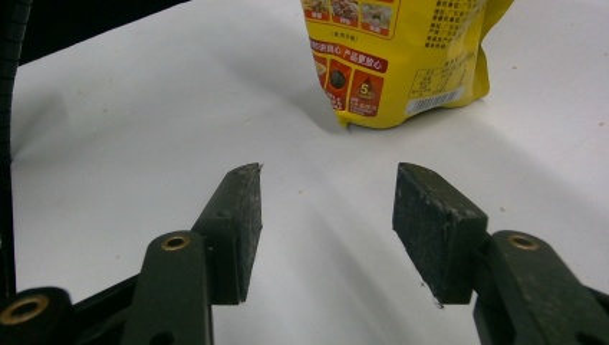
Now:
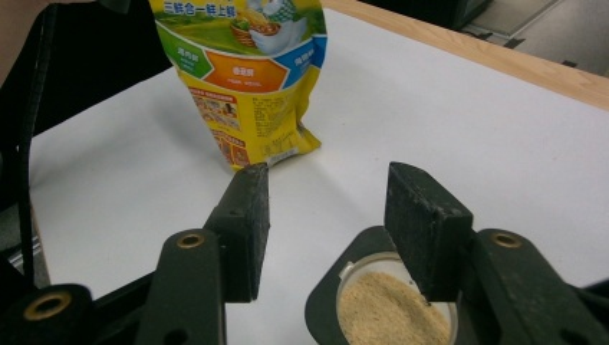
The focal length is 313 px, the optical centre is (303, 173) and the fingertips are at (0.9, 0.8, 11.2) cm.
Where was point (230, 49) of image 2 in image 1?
out of view
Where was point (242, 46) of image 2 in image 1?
out of view
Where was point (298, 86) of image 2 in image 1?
out of view
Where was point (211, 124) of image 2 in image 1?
[319, 29]
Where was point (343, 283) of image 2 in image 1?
out of view
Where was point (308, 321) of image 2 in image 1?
out of view
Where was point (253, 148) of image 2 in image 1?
[402, 75]
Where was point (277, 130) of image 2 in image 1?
[460, 39]
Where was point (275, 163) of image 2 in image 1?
[416, 113]
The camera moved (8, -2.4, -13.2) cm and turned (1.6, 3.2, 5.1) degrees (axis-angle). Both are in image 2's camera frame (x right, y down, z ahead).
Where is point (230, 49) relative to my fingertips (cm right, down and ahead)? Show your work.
Match in image 1: out of view, so can't triangulate
Depth by eye ≈ 23.1 cm
Right of the camera = (x - centre x) · depth / focal length = (230 - 303) · 23.1 / 313 = -5.4 cm
Down from the camera = (y - centre y) · depth / focal length = (49 - 173) · 23.1 / 313 = -9.2 cm
Offset = (right, down, depth) - fingertips = (-5.4, -9.2, 23.1) - (0.9, 0.8, 11.2) = (-6.3, -10.0, 11.9) cm
Is that point where the fingertips would close? no
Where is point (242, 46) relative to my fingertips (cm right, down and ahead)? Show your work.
Match in image 1: out of view, so can't triangulate
Depth by eye ≈ 22.7 cm
Right of the camera = (x - centre x) · depth / focal length = (242 - 303) · 22.7 / 313 = -4.4 cm
Down from the camera = (y - centre y) · depth / focal length = (46 - 173) · 22.7 / 313 = -9.2 cm
Offset = (right, down, depth) - fingertips = (-4.4, -9.2, 22.7) - (0.9, 0.8, 11.2) = (-5.3, -10.0, 11.5) cm
Is that point where the fingertips would close? no
